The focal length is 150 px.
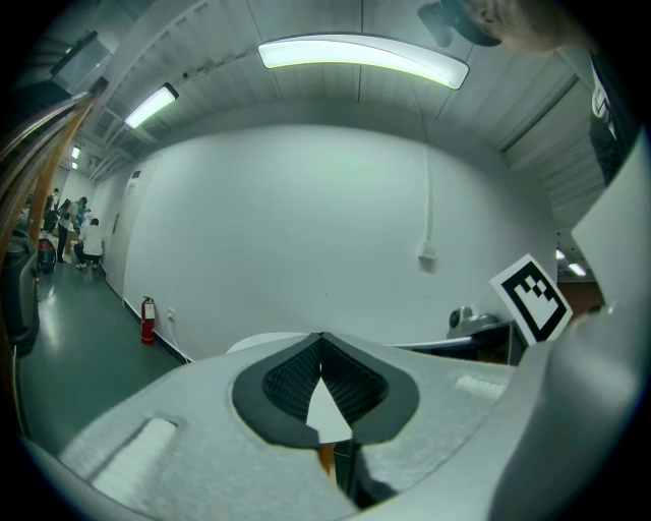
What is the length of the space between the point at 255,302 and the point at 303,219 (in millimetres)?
599

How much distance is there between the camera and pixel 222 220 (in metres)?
0.980

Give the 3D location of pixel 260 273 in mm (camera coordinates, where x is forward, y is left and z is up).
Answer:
(904, 393, -88)

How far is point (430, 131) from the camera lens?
944 mm

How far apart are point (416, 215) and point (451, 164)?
2.114ft

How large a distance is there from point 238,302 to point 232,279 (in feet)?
0.524

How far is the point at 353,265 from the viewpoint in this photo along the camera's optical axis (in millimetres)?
863

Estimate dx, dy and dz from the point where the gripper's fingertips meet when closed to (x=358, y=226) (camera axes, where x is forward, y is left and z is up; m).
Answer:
(0.777, -0.196, 0.248)

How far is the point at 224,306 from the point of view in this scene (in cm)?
90.5

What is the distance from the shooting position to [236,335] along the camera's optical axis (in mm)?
879

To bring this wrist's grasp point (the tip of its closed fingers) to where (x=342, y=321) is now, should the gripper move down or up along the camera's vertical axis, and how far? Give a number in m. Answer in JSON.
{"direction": "down", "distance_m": 0.300}

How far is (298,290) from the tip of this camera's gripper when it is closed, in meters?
0.788

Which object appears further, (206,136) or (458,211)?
(206,136)

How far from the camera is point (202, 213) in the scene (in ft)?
3.317

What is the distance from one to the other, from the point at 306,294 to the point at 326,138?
113.6 centimetres

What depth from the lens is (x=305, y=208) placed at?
3.046 ft

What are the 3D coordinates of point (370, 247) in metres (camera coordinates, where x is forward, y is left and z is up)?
(0.867, -0.270, 0.066)

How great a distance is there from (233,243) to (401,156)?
1348 mm

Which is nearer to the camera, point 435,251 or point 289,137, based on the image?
point 435,251

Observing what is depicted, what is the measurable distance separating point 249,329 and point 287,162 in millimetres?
1180

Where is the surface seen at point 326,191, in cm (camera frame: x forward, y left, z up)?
(93.1, -1.1, 43.1)

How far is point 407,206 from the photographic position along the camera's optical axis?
88.0 cm

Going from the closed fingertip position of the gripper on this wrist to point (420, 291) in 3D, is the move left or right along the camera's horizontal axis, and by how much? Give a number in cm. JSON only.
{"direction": "right", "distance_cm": 56.6}

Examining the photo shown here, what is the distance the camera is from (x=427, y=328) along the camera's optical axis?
0.783 m
